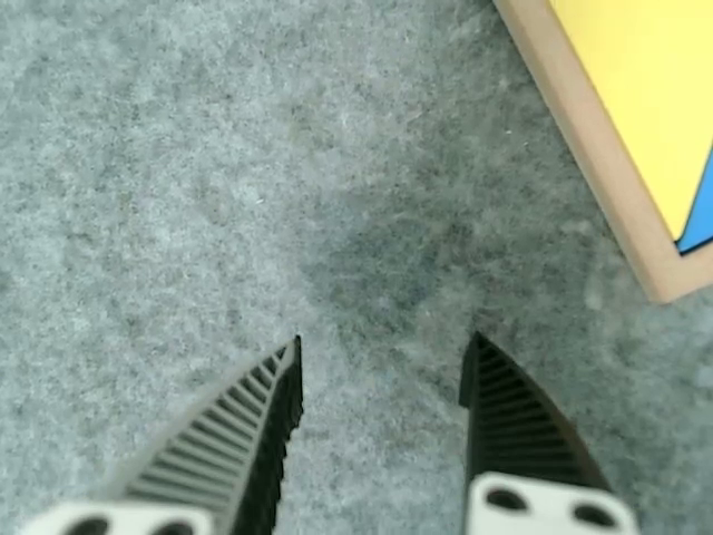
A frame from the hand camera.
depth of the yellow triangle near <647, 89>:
125 millimetres
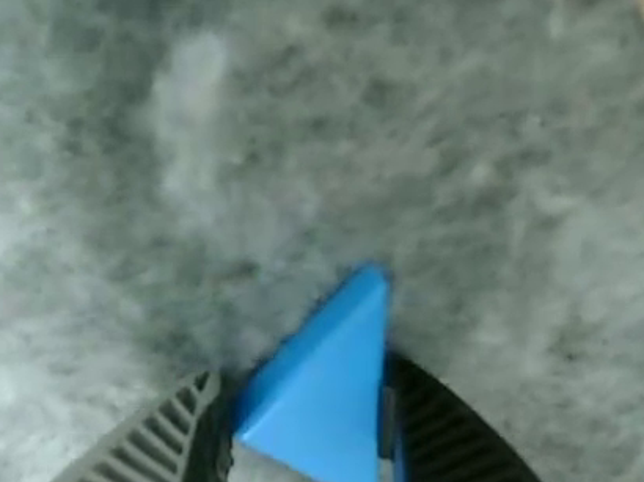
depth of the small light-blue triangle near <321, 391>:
106 millimetres
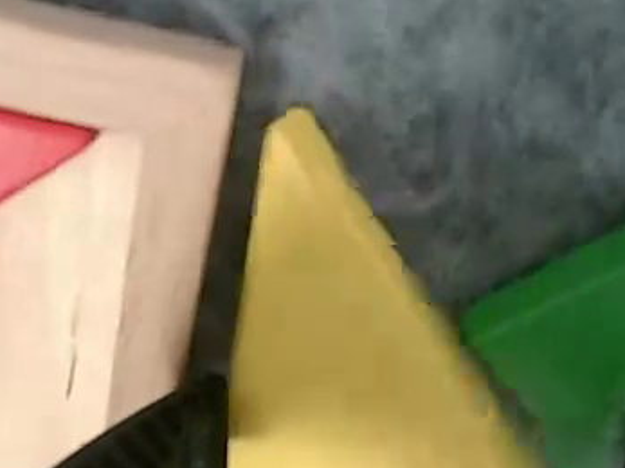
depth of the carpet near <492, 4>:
90 millimetres
